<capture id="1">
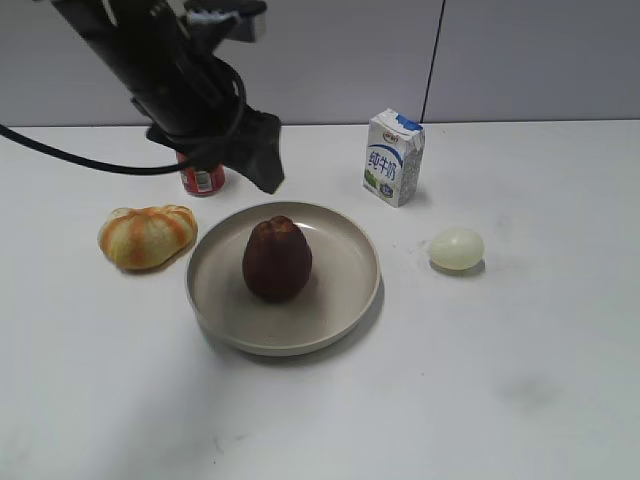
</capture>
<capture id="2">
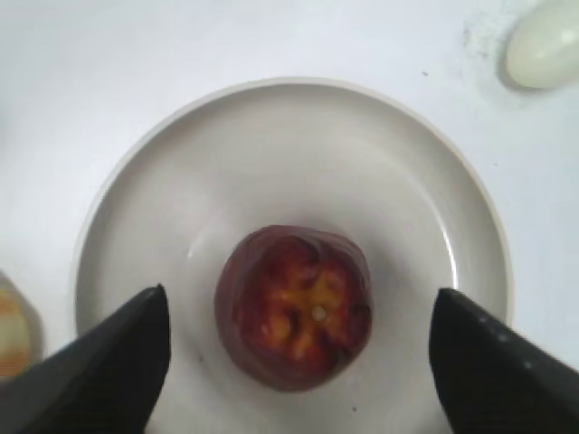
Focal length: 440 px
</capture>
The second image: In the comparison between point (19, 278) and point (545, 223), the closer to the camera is point (19, 278).
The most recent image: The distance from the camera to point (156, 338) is 11.0 centimetres.
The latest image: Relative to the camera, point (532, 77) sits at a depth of 26.8 centimetres.
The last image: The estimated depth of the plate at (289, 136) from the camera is 26.0 centimetres.
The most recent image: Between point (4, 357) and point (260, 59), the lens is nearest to point (4, 357).
